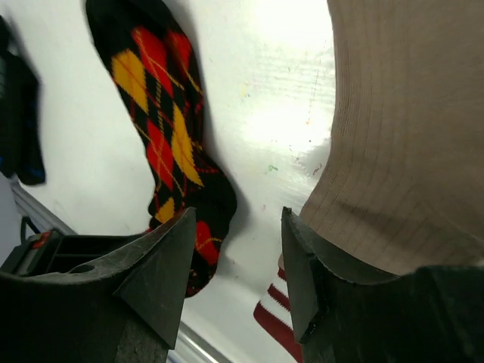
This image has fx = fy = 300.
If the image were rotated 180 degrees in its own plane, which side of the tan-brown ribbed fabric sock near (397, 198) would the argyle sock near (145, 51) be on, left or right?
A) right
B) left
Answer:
A)
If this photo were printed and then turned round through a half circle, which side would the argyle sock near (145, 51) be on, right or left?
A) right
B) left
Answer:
A)
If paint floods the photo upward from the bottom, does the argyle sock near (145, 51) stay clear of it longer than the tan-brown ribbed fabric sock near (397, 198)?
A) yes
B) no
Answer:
A)
